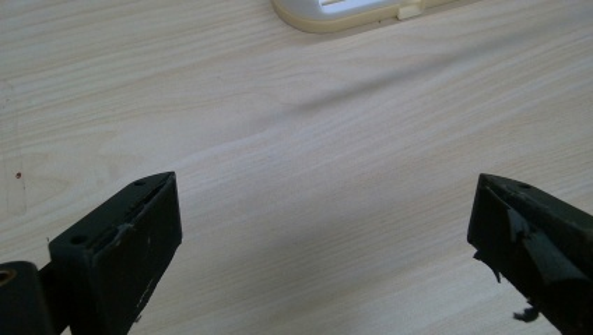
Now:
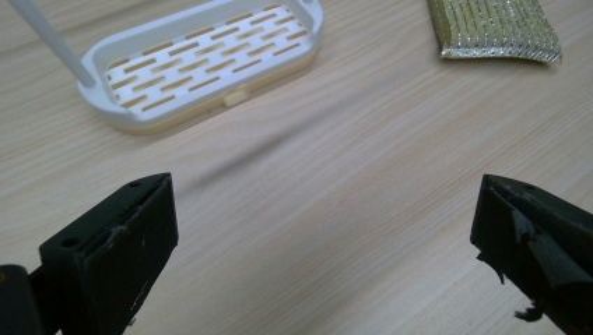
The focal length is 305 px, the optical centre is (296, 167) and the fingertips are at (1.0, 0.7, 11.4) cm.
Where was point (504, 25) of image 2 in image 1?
out of view
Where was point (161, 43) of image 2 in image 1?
out of view
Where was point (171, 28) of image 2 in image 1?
out of view
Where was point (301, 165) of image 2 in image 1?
[472, 88]
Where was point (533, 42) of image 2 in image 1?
out of view
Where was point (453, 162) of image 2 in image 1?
out of view
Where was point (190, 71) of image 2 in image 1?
out of view
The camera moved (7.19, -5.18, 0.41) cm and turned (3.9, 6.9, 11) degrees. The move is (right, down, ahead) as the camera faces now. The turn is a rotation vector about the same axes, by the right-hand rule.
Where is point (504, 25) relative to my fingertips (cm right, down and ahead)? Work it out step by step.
Same point in image 1: out of view, so can't triangulate
Depth by eye ~ 23.5 cm
Right of the camera ~ 16.2 cm
Down from the camera ~ -11.1 cm
Offset = (right, down, depth) - fingertips = (16.2, -11.1, 23.5) - (1.0, 0.7, 11.4) = (15.2, -11.8, 12.1) cm
Would the fingertips close on that exact spot? no
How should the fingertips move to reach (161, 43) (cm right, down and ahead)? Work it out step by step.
Same point in image 1: out of view, so can't triangulate
Depth by eye ~ 21.3 cm
Right of the camera ~ -9.5 cm
Down from the camera ~ -8.8 cm
Offset = (right, down, depth) - fingertips = (-9.5, -8.8, 21.3) - (1.0, 0.7, 11.4) = (-10.5, -9.5, 9.9) cm
Would the fingertips close on that exact spot? no
